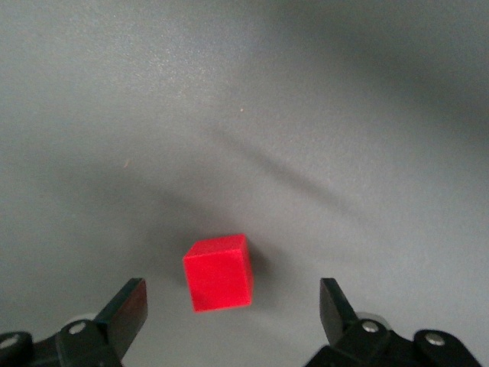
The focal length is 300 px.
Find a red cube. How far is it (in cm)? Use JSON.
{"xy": [216, 263], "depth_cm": 17.4}
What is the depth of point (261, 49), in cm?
20.2
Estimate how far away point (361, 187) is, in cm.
20.5
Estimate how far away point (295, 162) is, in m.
0.21
